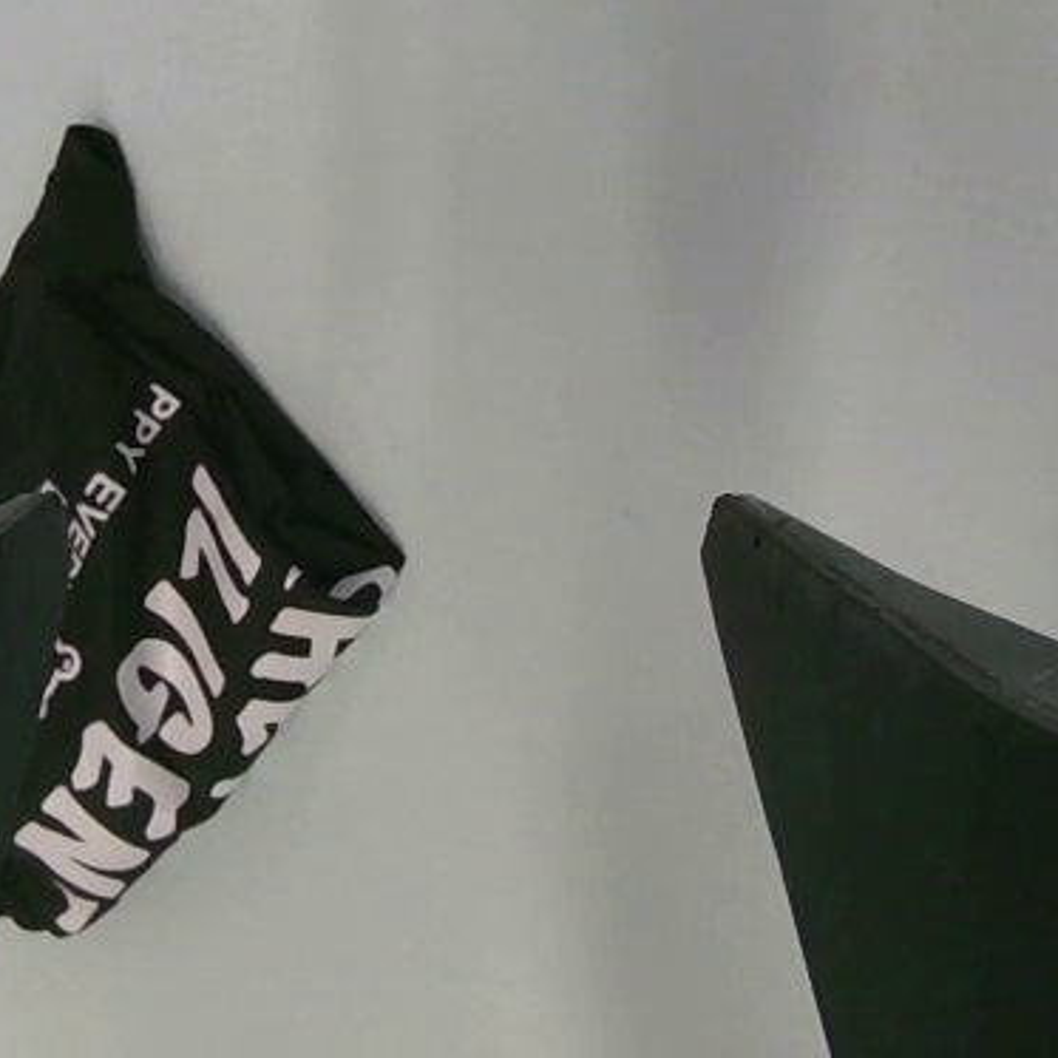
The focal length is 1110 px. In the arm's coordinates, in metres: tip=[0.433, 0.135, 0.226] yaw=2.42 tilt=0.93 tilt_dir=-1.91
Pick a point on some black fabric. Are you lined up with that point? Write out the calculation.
Black fabric: at (231, 563)
Spot straight below the gripper: (706, 409)
Offset right in the picture ≈ -0.154 m
Offset up in the picture ≈ -0.055 m
Picture right, in the arm's axes = (cos(yaw), sin(yaw)) = (cos(2.42), sin(2.42)) = (-0.751, 0.661)
Picture up, in the arm's axes = (-sin(yaw), cos(yaw)) = (-0.661, -0.751)
Move = offset right * picture right + offset up * picture up = -0.154 * (-0.751, 0.661) + (-0.055) * (-0.661, -0.751) = (0.152, -0.060) m
Goal = tip + move = (0.433, 0.135) + (0.152, -0.060) = (0.585, 0.075) m
Length of the move = sqrt(0.152^2 + (-0.060)^2) = 0.163 m
Lined up (within 0.02 m)? 0.163 >= 0.02, so no
